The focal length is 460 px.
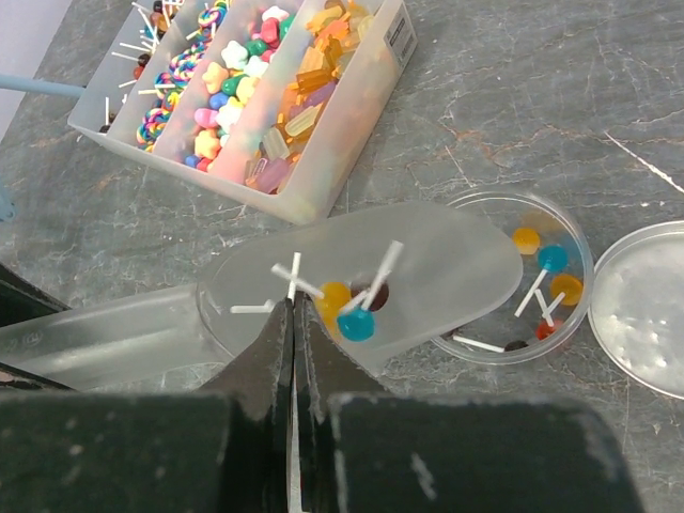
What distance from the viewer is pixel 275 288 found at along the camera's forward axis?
16.2 cm

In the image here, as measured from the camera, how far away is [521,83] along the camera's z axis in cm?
30.8

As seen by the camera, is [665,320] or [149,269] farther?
[149,269]

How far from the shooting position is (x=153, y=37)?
1.451ft

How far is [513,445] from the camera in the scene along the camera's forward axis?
32 millimetres

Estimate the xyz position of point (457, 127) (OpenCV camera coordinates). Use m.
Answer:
(0.076, -0.086, 0.316)

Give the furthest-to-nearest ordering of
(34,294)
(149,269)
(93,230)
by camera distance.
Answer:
(93,230), (149,269), (34,294)

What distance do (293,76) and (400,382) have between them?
23.5 centimetres

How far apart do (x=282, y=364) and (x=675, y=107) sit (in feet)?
0.919

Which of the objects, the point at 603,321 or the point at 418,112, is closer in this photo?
the point at 603,321

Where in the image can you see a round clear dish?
(587, 267)

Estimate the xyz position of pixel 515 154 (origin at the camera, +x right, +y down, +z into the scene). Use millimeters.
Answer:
(105, -63, 293)

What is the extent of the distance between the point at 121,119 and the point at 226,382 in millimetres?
391

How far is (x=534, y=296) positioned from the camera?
10.26 inches

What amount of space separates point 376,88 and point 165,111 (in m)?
0.197

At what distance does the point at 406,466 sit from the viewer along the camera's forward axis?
1.22 inches

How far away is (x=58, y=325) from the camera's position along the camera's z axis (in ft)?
0.469

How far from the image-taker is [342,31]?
337 millimetres
